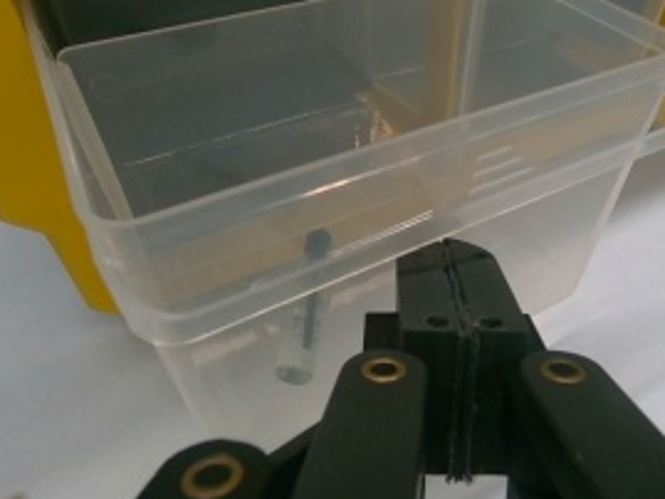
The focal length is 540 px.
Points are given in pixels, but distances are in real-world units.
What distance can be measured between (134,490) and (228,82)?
117 millimetres

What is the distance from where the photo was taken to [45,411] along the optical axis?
0.173 m

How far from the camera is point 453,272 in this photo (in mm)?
96

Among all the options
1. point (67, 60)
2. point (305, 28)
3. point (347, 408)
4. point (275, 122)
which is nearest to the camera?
point (347, 408)

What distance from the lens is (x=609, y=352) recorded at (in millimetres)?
175

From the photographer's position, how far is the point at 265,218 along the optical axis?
0.259 feet

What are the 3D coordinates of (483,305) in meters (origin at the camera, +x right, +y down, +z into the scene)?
(0.025, 0.009, 0.085)

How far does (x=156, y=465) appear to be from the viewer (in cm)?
15.8

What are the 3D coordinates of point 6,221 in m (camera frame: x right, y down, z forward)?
(-0.082, -0.007, 0.144)

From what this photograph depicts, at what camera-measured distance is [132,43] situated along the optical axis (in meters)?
0.133

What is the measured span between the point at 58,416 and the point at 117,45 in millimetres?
112

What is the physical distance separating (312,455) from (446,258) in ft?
0.177

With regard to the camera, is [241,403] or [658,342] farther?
[658,342]

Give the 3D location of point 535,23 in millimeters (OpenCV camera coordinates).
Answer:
(55, -61, 140)

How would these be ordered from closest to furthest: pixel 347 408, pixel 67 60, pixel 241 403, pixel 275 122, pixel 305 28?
pixel 347 408
pixel 241 403
pixel 67 60
pixel 305 28
pixel 275 122

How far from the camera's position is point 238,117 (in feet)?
0.535

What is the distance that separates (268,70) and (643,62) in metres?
0.098

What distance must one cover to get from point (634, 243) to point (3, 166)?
0.216m

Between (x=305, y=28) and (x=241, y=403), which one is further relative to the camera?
(x=305, y=28)

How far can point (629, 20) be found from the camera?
113 mm

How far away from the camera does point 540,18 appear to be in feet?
0.451

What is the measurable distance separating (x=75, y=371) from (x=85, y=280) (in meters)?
0.037

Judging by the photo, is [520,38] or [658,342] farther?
[658,342]
